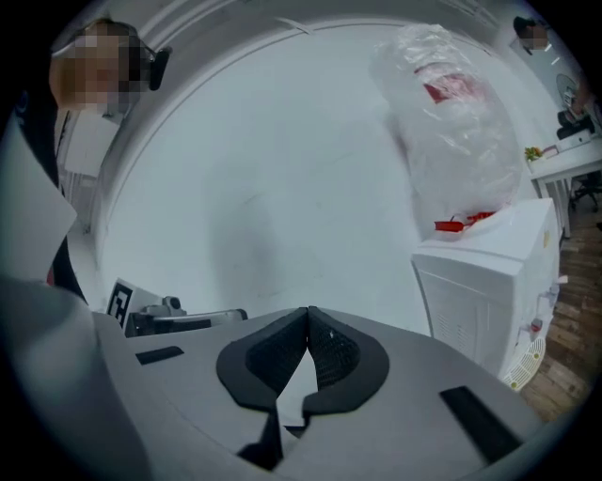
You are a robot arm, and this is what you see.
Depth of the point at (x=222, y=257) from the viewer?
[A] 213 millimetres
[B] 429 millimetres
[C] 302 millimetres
[B] 429 millimetres
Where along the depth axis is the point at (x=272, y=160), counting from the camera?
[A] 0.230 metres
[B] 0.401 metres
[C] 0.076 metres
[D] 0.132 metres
[B] 0.401 metres
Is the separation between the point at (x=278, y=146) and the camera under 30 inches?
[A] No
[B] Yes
[B] Yes
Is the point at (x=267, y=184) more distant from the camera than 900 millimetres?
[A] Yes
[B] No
[B] No
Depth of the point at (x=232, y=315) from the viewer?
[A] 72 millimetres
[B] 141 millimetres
[B] 141 millimetres
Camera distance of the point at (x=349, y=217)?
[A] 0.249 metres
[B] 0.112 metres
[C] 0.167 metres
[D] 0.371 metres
[D] 0.371 metres
